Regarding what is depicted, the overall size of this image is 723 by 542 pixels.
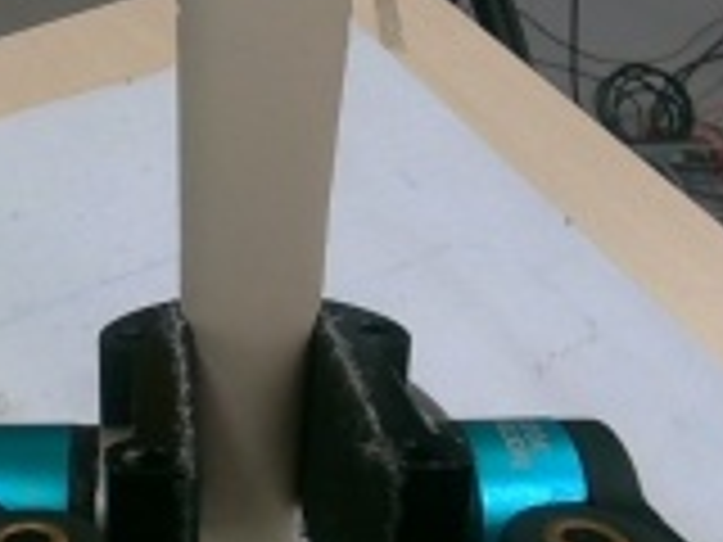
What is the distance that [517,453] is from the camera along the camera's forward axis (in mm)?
83

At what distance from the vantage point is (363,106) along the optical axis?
0.52m

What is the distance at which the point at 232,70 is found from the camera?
0.283ft

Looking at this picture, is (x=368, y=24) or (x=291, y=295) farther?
(x=368, y=24)

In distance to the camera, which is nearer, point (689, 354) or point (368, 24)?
point (689, 354)

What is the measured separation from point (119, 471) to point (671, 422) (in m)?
0.35

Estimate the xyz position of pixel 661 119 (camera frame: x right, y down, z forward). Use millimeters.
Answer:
(420, -214, 1566)

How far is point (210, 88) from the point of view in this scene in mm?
87

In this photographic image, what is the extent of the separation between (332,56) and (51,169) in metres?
0.41

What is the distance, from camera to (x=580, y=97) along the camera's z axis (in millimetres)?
1647

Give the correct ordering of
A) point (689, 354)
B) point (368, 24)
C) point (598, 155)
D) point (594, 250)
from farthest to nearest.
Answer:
point (368, 24) → point (598, 155) → point (594, 250) → point (689, 354)

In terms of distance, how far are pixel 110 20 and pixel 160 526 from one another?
21.85 inches

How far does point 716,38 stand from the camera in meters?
1.77

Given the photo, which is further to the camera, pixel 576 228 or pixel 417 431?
pixel 576 228

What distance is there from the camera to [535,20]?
5.857ft

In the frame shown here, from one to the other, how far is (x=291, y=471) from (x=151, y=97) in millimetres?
431

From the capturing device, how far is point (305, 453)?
108 mm

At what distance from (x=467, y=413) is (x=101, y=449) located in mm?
319

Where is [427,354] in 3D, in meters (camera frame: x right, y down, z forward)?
(0.025, 0.034, 0.408)

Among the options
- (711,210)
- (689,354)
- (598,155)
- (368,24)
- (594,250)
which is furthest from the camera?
(711,210)

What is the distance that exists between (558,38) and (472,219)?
1362 mm

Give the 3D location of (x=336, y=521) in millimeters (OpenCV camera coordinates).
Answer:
(-2, 23, 91)

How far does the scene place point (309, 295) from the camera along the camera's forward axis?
9.8cm
